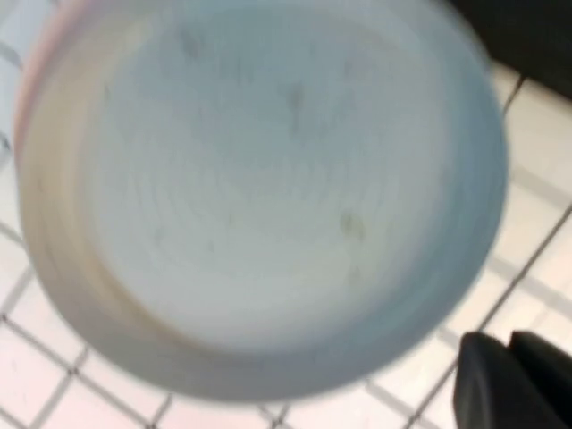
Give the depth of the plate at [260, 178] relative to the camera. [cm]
26.2
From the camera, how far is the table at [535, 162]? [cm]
26.5
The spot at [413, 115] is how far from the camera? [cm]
25.0
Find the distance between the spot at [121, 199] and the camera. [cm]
27.0
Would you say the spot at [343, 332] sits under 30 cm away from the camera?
yes
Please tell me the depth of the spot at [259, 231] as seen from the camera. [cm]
26.1
